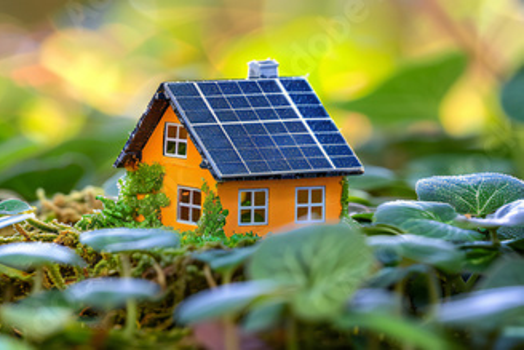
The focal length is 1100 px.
Operator: Measure longest side of the house wall at [230, 189]. (in meters)
Robot: Approximately 0.074 m
Operator: Work out how far the plant sprout at [127, 246] is from the camera's viewpoint. (in meters)
Robot: Approximately 0.333 m
Operator: gripper aperture needed for the miniature house model? (in meters)
Robot: Approximately 0.085 m
